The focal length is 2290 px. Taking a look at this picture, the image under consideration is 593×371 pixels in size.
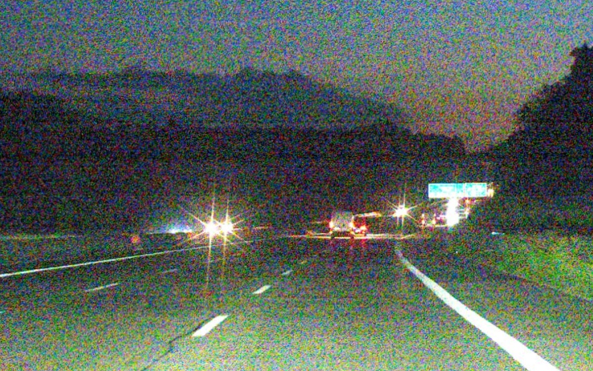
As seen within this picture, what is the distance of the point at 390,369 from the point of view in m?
23.3

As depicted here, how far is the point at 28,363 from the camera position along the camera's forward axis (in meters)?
23.7

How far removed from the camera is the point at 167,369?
22729 millimetres

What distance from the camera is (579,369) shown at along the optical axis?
23.7 metres

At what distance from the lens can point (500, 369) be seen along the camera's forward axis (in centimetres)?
2353
